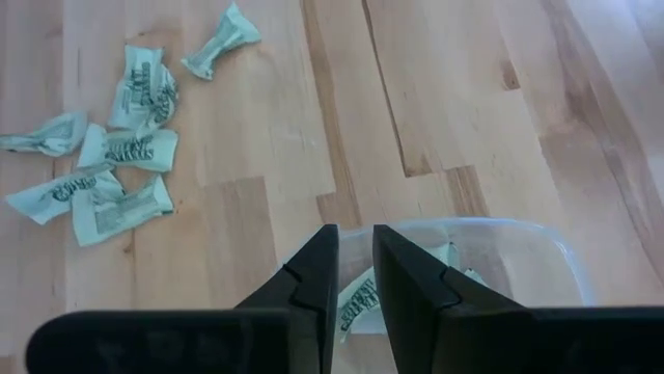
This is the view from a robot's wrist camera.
**Advance the TCP 150 mm along its approach direction: would it remain short of the green packet near column 107, row 216?**
No

**how to center the jaws on the green-white packet near column 236, row 32? left or right, up or down, how much**
75 mm left, then 72 mm up

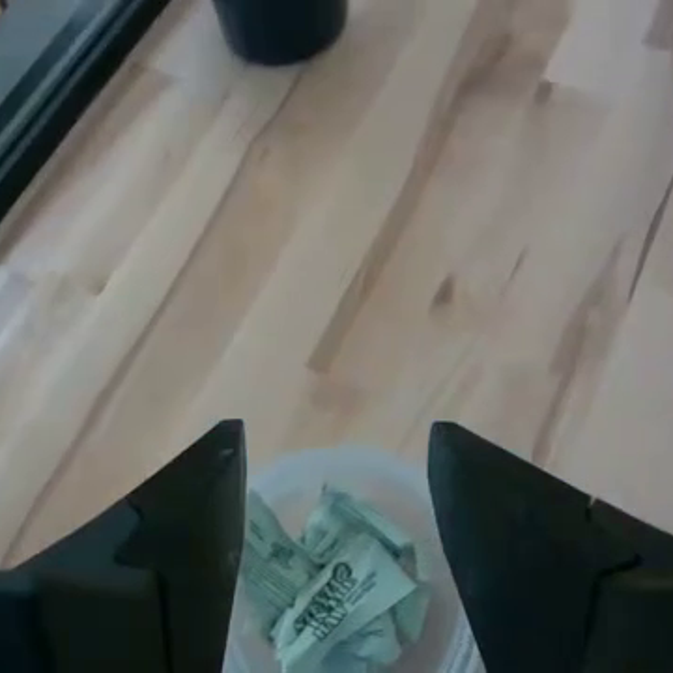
**Advance the TCP 100 mm along its approach direction: would it remain short of the round black cup near column 281, row 30?**
Yes

**how to center the jaws on the round black cup near column 281, row 30? left or right, up or down, how much**
13 mm left, then 110 mm up

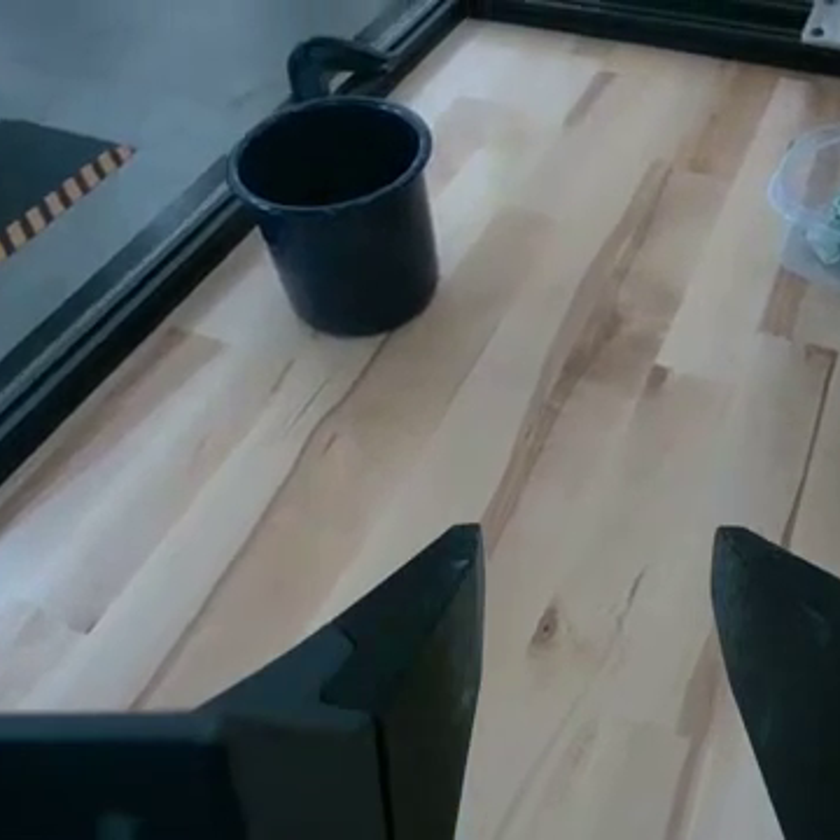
**Advance the TCP 200 mm along its approach direction: would it remain short of the black cup near column 330, row 162?**
Yes

**how to center the jaws on the black cup near column 330, row 162? left or right, up or down, how much**
125 mm left, then 51 mm up

